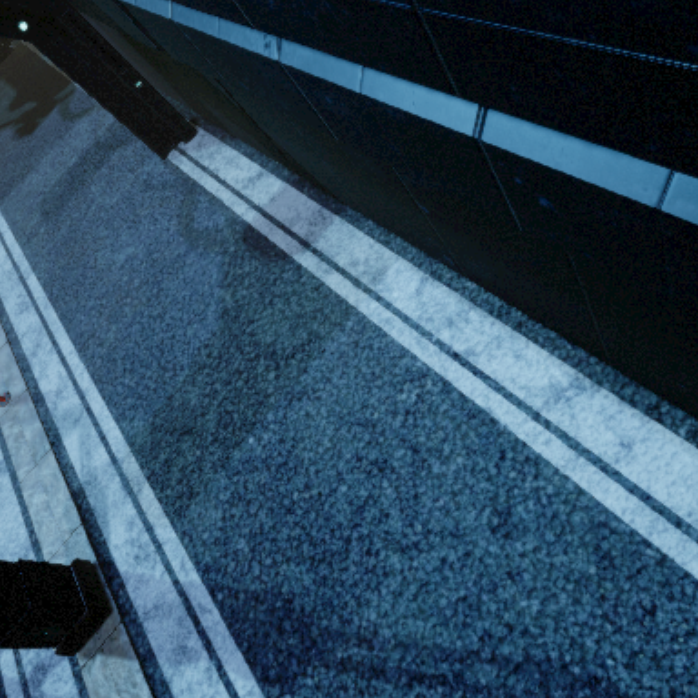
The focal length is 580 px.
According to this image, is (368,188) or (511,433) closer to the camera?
(511,433)

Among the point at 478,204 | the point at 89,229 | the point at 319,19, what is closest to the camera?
the point at 319,19

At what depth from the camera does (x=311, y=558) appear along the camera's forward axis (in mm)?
5250

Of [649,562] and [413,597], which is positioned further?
[413,597]

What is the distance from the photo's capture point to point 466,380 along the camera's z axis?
5.15 meters

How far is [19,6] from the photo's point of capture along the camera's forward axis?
655cm

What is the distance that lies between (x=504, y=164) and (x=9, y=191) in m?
11.8

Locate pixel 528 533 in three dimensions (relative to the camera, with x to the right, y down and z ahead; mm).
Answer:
(1311, 1294, 4498)

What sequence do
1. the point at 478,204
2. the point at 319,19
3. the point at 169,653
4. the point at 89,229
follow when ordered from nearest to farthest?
the point at 319,19 → the point at 478,204 → the point at 169,653 → the point at 89,229

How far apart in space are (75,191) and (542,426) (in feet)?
29.1

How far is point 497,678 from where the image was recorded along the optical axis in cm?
429

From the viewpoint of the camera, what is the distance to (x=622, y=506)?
4.26 m

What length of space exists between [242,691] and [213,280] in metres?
4.23

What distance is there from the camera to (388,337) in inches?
225

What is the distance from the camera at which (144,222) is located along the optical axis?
8510mm

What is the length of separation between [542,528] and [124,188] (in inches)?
313

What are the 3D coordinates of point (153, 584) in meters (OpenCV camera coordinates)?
(-1.84, 2.15, 5.93)

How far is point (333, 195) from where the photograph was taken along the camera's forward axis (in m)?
6.64

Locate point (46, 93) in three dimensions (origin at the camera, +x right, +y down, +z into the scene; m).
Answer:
(-6.88, -5.86, 12.53)

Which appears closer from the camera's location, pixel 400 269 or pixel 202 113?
pixel 400 269

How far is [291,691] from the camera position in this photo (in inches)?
194

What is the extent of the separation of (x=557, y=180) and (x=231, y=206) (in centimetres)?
626

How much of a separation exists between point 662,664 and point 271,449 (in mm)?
3453
